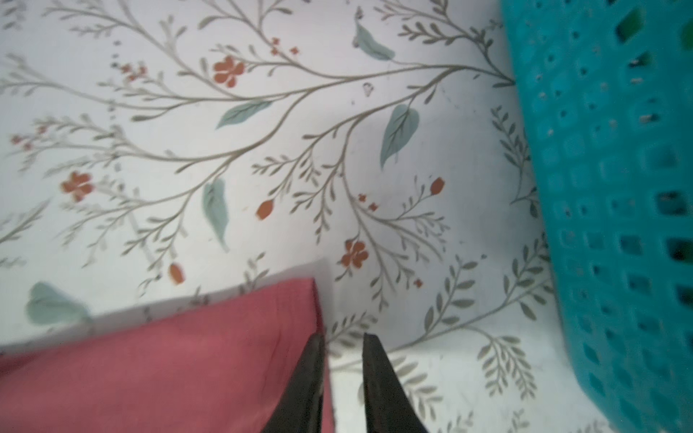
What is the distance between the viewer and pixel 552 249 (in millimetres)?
108

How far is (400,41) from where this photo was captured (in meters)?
0.124

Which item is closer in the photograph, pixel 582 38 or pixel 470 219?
pixel 582 38

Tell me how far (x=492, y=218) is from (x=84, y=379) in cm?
20.2

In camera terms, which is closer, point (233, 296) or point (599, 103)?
point (599, 103)

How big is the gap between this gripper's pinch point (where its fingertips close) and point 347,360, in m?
0.024

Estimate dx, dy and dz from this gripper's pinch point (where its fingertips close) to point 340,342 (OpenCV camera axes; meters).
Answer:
(-0.001, 0.007, 0.019)

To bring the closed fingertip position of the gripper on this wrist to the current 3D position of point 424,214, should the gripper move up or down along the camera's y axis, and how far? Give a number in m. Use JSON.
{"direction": "up", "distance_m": 0.049}

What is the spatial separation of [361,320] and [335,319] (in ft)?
0.041

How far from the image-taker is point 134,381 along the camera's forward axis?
109mm

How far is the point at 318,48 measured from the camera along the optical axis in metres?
0.124

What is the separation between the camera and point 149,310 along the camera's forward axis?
0.374 feet

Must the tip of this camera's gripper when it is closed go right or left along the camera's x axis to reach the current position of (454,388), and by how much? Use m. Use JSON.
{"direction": "right", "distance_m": 0.052}

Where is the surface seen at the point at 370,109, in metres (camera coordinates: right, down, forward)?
(0.013, -0.047, 0.122)

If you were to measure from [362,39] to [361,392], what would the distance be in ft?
0.530

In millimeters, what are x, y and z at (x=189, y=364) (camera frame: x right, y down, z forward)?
(-71, 66, 110)

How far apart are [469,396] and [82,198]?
205mm

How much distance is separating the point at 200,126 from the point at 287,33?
0.063 meters

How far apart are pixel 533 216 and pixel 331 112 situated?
110 millimetres

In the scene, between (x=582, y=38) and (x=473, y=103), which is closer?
(x=582, y=38)

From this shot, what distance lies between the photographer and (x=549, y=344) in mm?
114

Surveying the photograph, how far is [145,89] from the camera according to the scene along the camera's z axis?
0.400 feet

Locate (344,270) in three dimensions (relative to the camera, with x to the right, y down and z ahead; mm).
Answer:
(0, 27, 116)

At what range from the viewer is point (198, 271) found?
0.116 m

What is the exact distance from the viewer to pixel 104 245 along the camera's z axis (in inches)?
4.57
